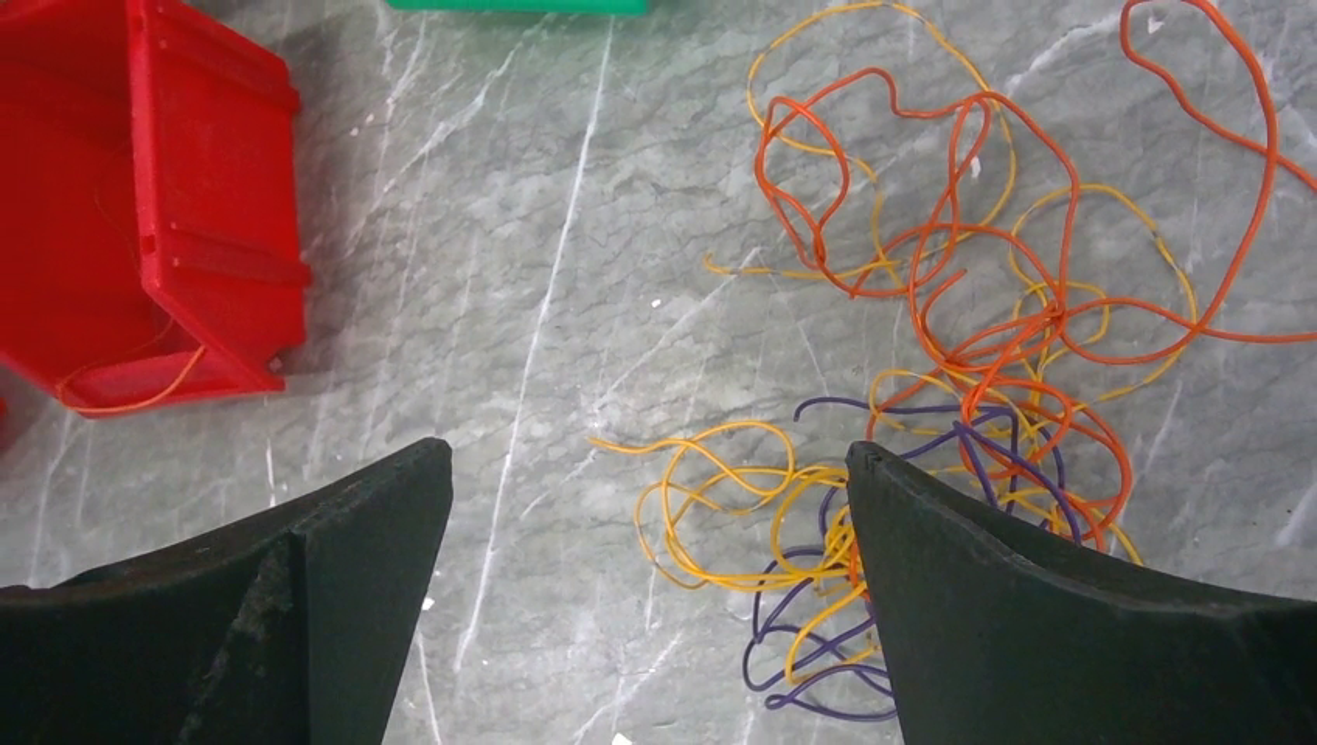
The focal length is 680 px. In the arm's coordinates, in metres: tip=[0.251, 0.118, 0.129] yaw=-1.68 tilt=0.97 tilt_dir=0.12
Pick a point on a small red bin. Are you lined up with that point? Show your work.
Small red bin: pixel (152, 270)
Going straight down, the gripper lands at: (757, 436)
Error right in the image ~ -0.213 m
Error up in the image ~ 0.063 m
Image right, in the arm's axes = (cos(yaw), sin(yaw)) = (cos(-1.68), sin(-1.68)) = (-0.109, -0.994)
Image up, in the arm's axes = (-sin(yaw), cos(yaw)) = (0.994, -0.109)
Move = error right * image right + error up * image up = -0.213 * (-0.109, -0.994) + 0.063 * (0.994, -0.109) = (0.086, 0.205) m
Target = tip + move = (0.251, 0.118) + (0.086, 0.205) = (0.337, 0.323) m
Distance to move = sqrt(0.086**2 + 0.205**2) = 0.222 m
Lined up (within 0.02 m)? 0.222 >= 0.02, so no
